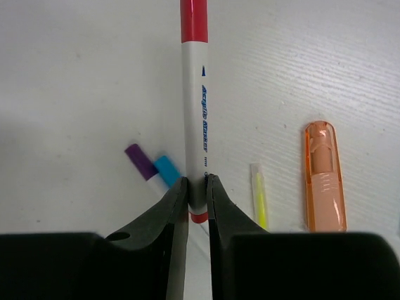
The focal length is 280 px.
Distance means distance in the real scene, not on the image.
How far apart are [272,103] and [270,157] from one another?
41 mm

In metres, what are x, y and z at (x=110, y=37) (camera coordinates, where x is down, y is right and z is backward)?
(-0.089, -0.070, -0.219)

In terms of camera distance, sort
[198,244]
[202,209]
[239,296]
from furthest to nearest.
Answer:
[198,244], [202,209], [239,296]

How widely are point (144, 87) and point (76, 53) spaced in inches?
2.47

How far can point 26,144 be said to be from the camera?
0.241 metres

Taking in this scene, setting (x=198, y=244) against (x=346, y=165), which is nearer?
(x=346, y=165)

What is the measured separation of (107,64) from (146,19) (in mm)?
46

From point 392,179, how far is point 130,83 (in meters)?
0.213

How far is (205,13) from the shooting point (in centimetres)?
12.6

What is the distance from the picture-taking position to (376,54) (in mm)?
191

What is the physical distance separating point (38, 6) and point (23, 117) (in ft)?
0.299

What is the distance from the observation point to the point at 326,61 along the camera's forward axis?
0.646ft

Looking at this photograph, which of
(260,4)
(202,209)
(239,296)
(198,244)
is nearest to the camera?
(239,296)

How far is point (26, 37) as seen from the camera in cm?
23.0

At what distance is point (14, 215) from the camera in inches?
9.89

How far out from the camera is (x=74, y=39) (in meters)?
0.224

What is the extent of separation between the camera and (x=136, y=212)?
9.18 inches

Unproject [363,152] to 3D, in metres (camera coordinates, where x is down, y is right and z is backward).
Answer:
(0.002, 0.121, -0.200)

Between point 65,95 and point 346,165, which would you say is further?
point 65,95

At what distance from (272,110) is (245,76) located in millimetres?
33

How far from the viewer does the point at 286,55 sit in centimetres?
20.1

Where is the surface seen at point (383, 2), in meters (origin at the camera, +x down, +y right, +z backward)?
(-0.104, 0.129, -0.187)

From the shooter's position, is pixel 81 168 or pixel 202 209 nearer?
pixel 202 209
